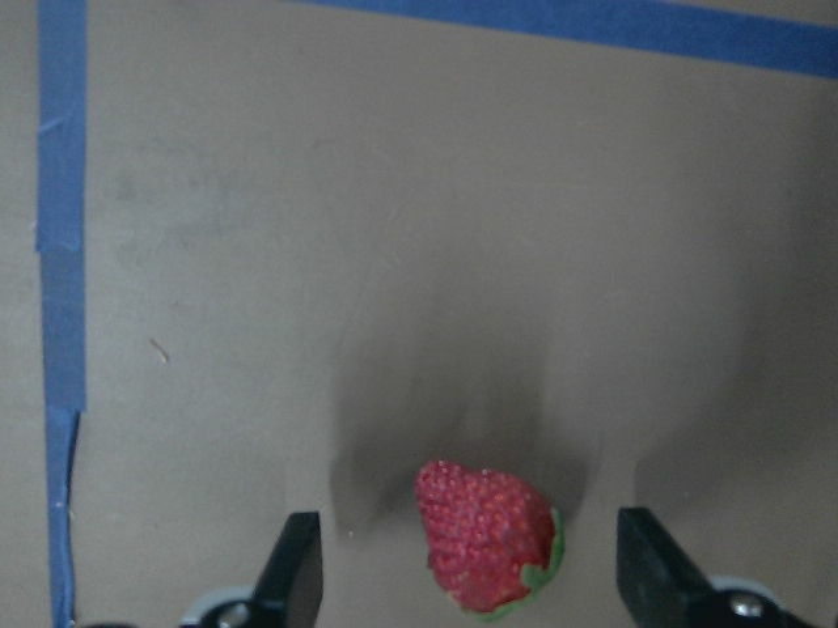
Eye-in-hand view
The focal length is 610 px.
> How far away is the small red strawberry from the hand's fingertips?
~30 millimetres
